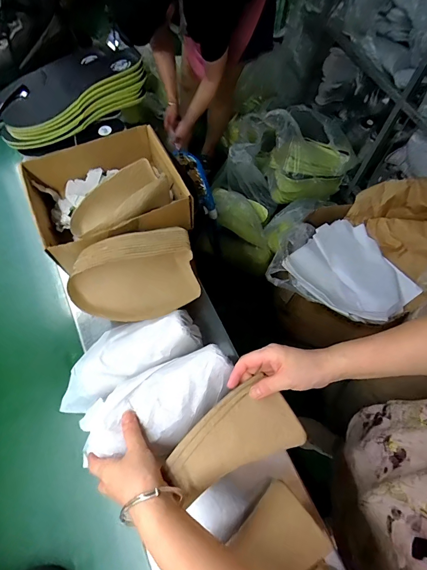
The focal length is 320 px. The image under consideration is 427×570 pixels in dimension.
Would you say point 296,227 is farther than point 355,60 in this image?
No

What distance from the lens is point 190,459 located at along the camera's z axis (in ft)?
1.240

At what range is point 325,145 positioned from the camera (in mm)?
1308

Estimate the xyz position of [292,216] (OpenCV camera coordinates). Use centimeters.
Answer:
(32.4, -28.2, 133.1)

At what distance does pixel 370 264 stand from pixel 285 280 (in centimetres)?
26.1

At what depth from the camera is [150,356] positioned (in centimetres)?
48.6

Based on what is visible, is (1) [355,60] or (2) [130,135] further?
(1) [355,60]

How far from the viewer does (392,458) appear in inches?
25.90

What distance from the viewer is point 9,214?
705 millimetres

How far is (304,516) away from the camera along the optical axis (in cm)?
40.5

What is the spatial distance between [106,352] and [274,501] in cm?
31.5

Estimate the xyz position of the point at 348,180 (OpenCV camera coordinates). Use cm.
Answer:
(57.5, -44.4, 138.0)

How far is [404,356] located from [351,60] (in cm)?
133.5

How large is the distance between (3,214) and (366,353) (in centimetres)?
75.4

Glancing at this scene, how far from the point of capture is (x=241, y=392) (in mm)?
432

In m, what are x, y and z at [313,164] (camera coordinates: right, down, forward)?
(0.413, -0.497, 1.332)

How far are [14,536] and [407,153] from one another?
1502 mm

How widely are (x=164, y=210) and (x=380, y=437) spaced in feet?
2.131

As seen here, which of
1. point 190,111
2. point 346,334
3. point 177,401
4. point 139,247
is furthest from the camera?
point 190,111

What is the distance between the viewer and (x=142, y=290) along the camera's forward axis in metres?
0.538

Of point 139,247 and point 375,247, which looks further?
point 375,247

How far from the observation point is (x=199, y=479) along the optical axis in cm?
37.3

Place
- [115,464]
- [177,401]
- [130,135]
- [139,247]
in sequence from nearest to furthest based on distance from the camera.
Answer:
1. [115,464]
2. [177,401]
3. [139,247]
4. [130,135]
